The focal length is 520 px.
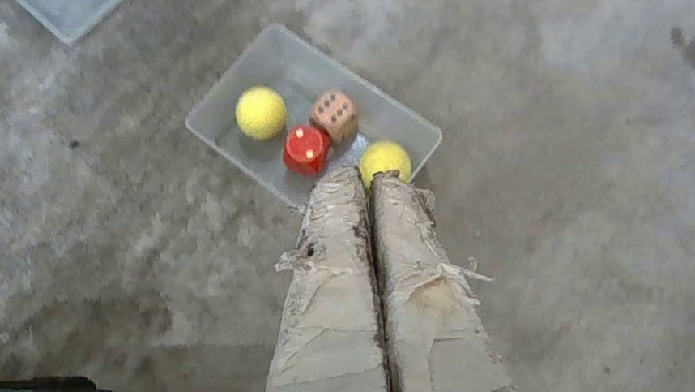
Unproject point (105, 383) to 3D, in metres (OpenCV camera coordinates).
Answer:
(-0.295, 0.227, 0.606)

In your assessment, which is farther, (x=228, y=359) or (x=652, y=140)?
(x=652, y=140)

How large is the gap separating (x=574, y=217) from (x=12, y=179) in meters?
0.744

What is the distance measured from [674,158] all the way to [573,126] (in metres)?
0.132

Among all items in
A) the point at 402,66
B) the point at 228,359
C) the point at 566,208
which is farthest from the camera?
the point at 402,66

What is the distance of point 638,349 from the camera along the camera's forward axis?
2.034 ft

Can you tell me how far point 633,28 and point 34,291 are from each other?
2.872ft

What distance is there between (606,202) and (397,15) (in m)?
0.376

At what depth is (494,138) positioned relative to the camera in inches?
27.38

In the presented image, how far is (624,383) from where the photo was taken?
1.993ft

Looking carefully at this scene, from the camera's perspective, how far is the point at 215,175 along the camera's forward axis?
0.685m

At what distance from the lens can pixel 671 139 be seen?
0.697 m

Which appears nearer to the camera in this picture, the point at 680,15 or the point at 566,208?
the point at 566,208

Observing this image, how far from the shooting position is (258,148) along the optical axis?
691mm

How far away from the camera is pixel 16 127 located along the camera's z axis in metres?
0.712

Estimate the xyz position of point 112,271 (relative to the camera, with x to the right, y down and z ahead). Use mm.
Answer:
(-303, 97, 648)

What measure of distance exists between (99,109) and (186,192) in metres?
0.183

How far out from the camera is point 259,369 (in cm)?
60.9

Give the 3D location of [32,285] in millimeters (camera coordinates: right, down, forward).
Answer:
(-407, 115, 644)

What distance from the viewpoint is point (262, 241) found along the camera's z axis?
2.156 feet

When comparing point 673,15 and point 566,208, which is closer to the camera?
point 566,208

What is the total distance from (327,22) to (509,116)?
286 mm

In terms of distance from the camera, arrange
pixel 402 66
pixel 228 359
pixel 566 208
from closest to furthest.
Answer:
pixel 228 359 → pixel 566 208 → pixel 402 66
